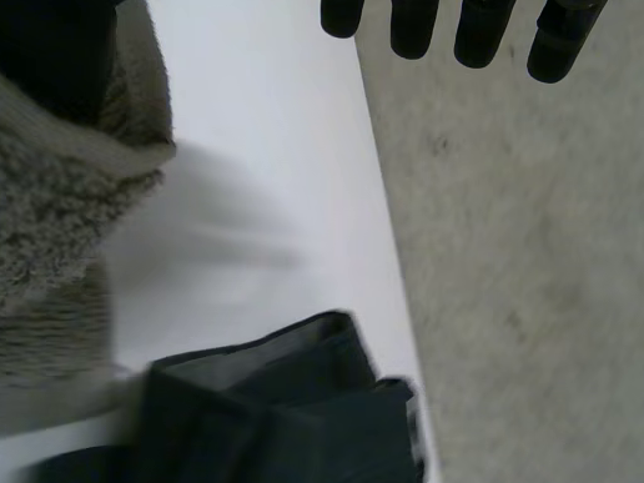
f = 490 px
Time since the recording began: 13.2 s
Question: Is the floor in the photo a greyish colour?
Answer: Yes, it is.

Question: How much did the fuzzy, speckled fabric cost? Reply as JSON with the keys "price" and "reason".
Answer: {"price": null, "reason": "The photo doesn't show what the fabric cost."}

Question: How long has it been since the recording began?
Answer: 13.2 s

Question: Estimate the distance between the camera and the dark garment at (265, 449). (in cm) Reply in plain English.
Answer: The range from the camera to the dark garment at (265, 449) is 11.3 cm.

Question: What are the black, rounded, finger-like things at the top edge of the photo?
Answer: The gripper's fingers

Question: How much more remote from the camera is pixel (583, 396) than pixel (70, 432), in cm? Reply in plain English.
Answer: The depth of pixel (583, 396) exceeds that of pixel (70, 432) by 29.9 cm.

